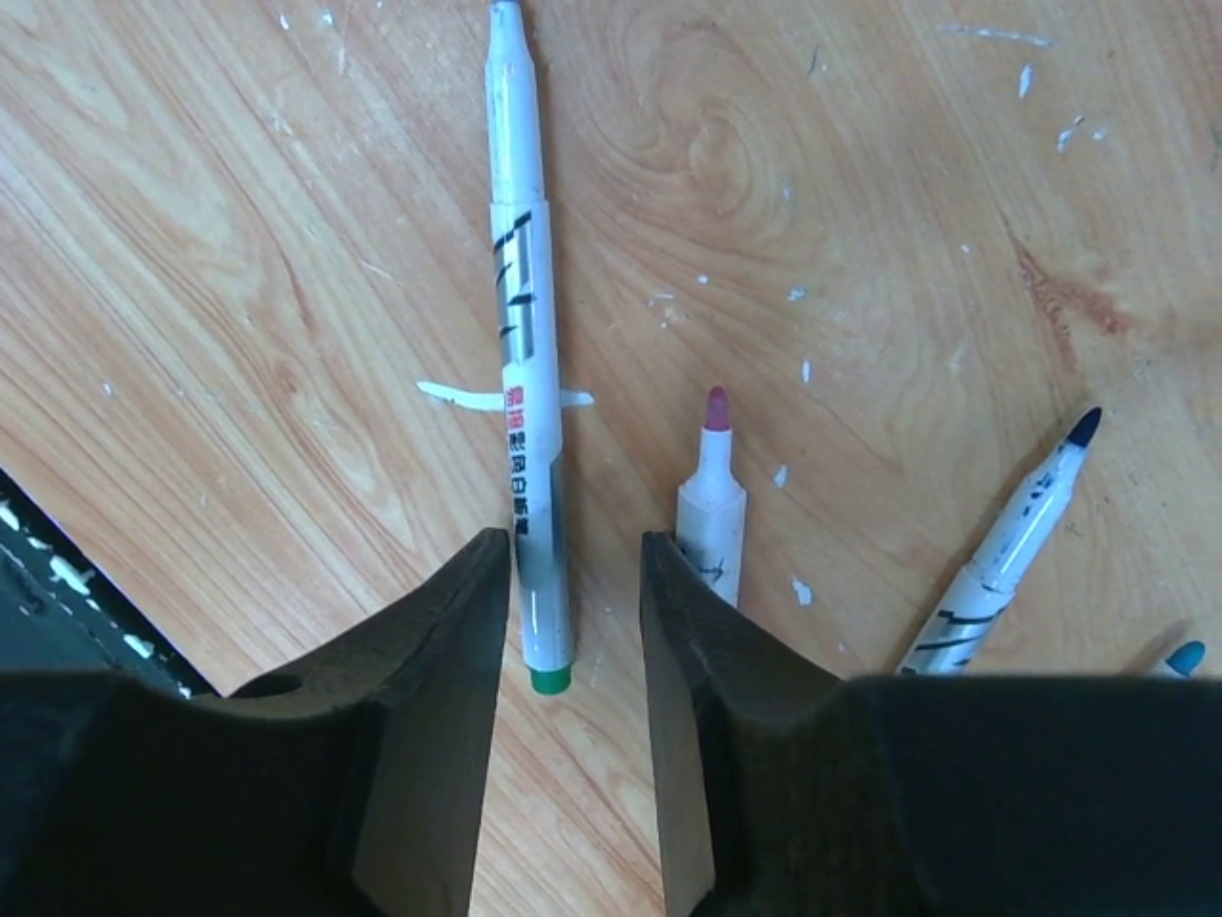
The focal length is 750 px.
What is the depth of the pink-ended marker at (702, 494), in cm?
13.4
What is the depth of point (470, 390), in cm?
14.3
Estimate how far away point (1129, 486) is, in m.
0.134
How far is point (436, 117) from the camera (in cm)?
12.5
